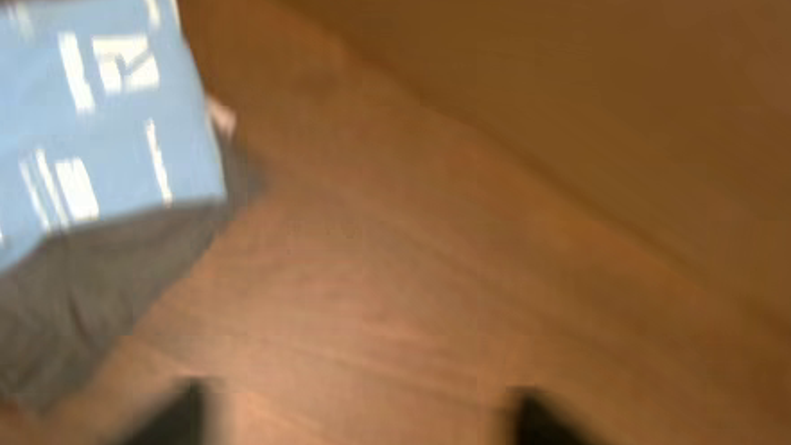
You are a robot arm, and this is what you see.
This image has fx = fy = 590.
Measure the gap from the fingertips to the grey garment at (9, 341). (in cm)
=> 38.3 centimeters
Is the cloth at (22, 146) less than 30 centimeters from the gripper's fingertips?
=> Nope
